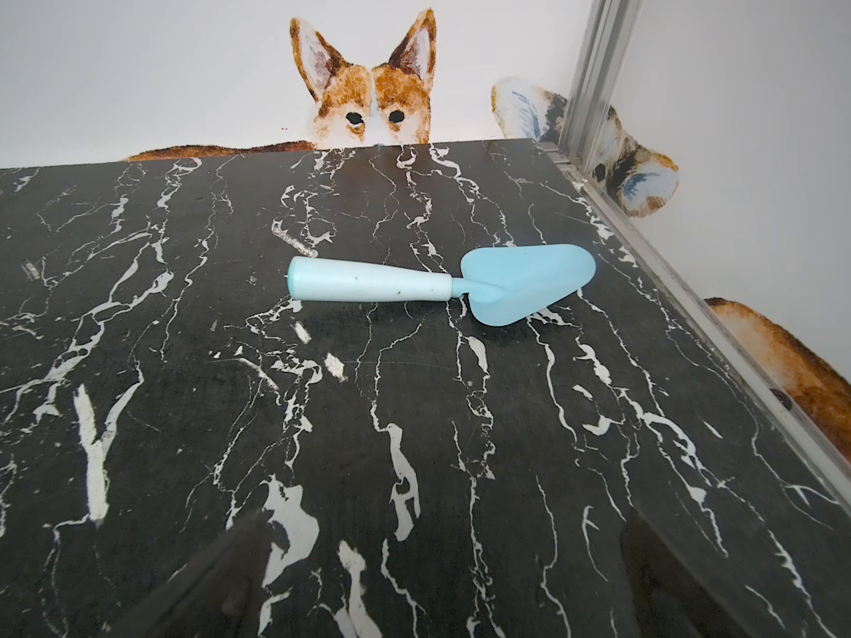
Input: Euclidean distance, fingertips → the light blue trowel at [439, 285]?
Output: approx. 160 mm
